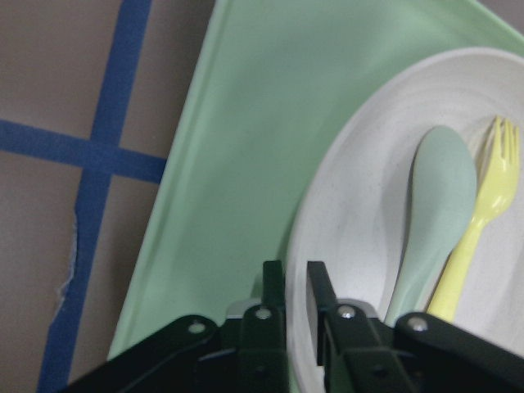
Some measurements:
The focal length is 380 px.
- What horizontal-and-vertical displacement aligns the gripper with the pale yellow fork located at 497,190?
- 10.2 cm right / 3.4 cm up
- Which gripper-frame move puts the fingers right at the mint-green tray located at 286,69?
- 0.4 cm left / 8.9 cm up / 1.7 cm forward
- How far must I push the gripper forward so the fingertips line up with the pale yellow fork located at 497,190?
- About 4.2 cm
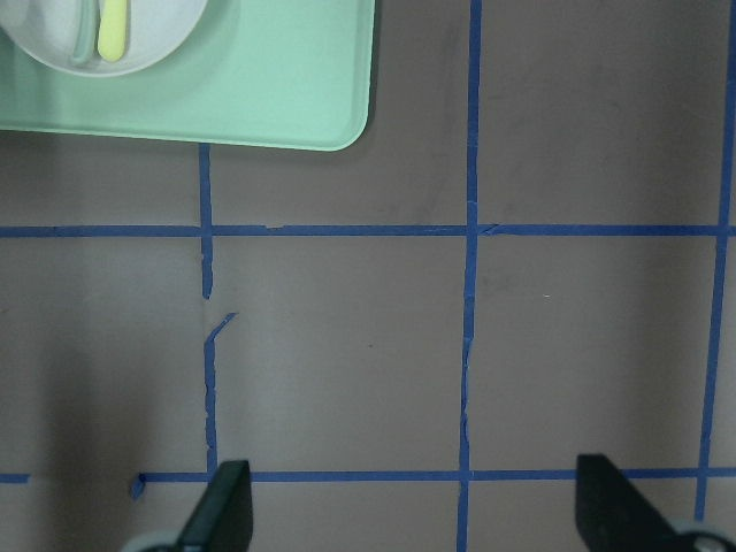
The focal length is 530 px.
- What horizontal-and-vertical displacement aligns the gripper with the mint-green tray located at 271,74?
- 10.0 cm left / 20.1 cm up
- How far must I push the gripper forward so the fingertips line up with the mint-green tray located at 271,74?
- About 32.2 cm
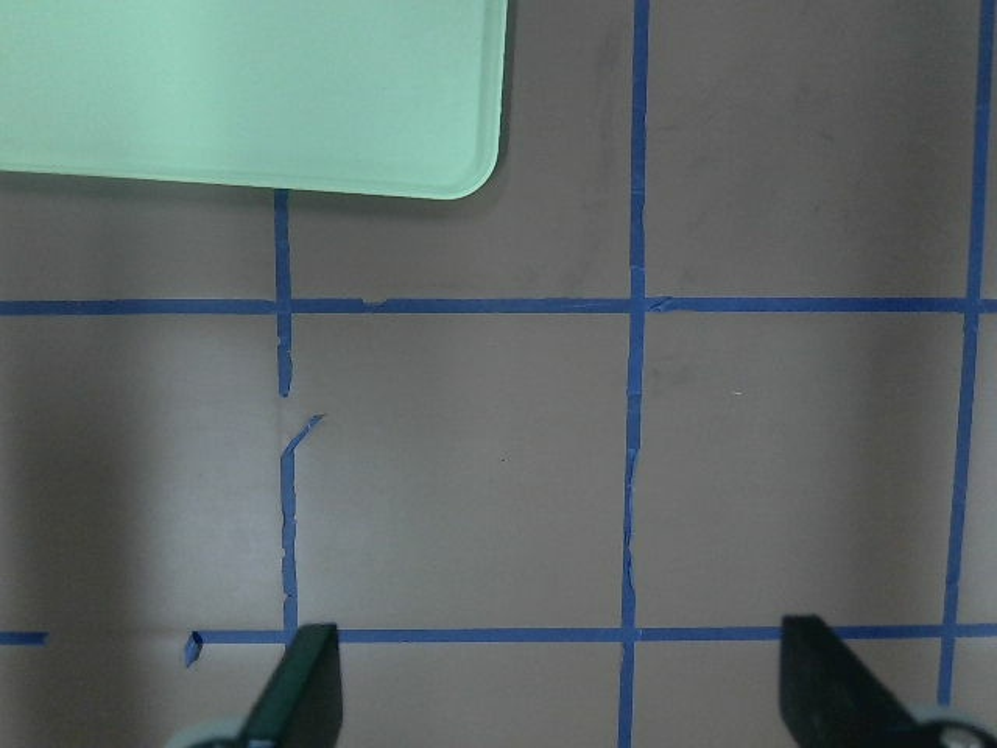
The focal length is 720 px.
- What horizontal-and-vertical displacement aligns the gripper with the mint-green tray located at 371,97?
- 10.0 cm left / 20.6 cm up
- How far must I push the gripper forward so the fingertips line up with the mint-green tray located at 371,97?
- About 33.2 cm
